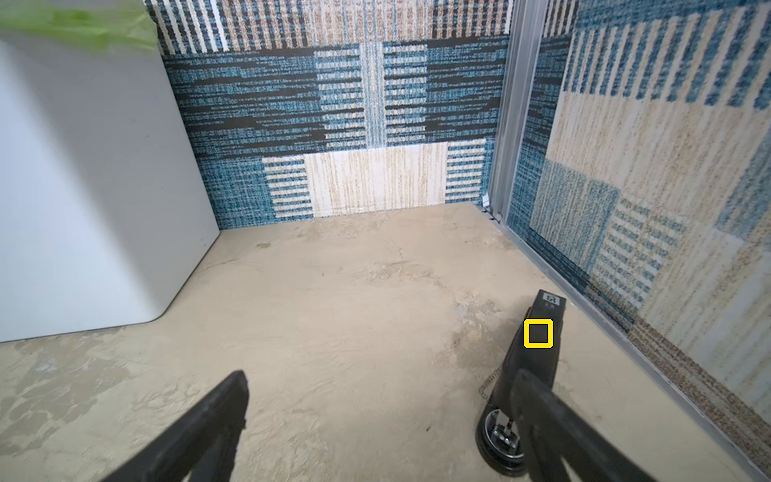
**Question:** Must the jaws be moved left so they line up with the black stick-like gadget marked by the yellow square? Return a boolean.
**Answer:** false

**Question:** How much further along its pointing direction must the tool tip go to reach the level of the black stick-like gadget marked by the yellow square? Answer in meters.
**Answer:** 0.081

